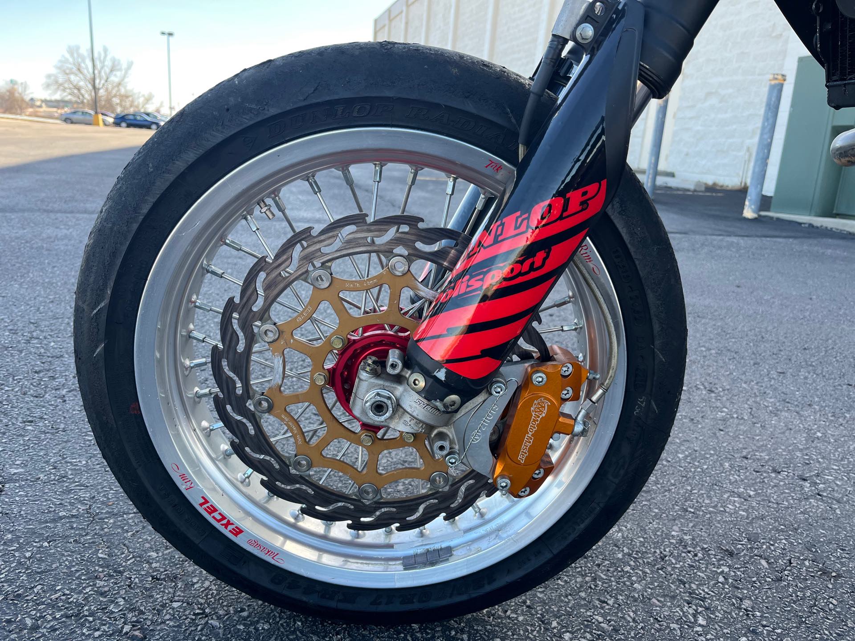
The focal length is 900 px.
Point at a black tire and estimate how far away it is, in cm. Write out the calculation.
Location: (262, 128)
Edges: (117, 184), (660, 453)
Apparent span = sqrt((660 - 117)^2 + (453 - 184)^2) = 606 px
Physical span: about 57.1 cm
Depth = focal length * physical span / apparent span = 900 * 57.1 / 606 = 84.8 cm
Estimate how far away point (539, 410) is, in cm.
87.5
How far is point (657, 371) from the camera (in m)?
0.89
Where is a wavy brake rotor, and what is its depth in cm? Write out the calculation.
Location: (316, 353)
Edges: (321, 230), (350, 527)
Apparent span = sqrt((350 - 321)^2 + (527 - 230)^2) = 298 px
Physical span: about 30.3 cm
Depth = focal length * physical span / apparent span = 900 * 30.3 / 298 = 91.5 cm
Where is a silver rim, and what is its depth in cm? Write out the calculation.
Location: (196, 415)
Edges: (196, 203), (510, 551)
Apparent span = sqrt((510 - 196)^2 + (551 - 203)^2) = 469 px
Physical span: about 47.6 cm
Depth = focal length * physical span / apparent span = 900 * 47.6 / 469 = 91.3 cm
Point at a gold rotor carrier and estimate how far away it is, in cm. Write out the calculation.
Location: (322, 379)
Edges: (336, 277), (356, 485)
Apparent span = sqrt((356 - 336)^2 + (485 - 277)^2) = 209 px
Physical span: about 20.8 cm
Depth = focal length * physical span / apparent span = 900 * 20.8 / 209 = 89.6 cm
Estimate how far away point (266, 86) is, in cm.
82.8
